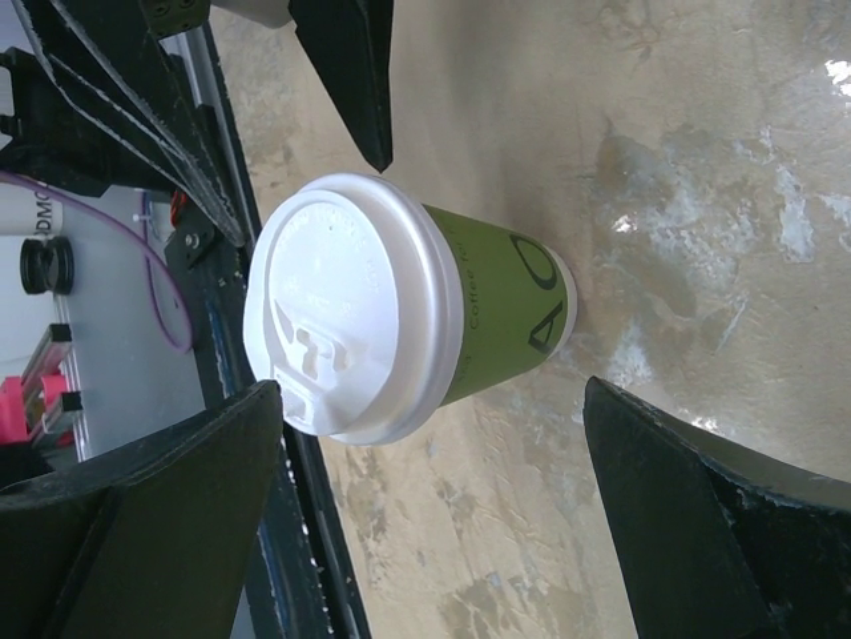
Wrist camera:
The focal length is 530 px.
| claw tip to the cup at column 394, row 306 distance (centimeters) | 3 |
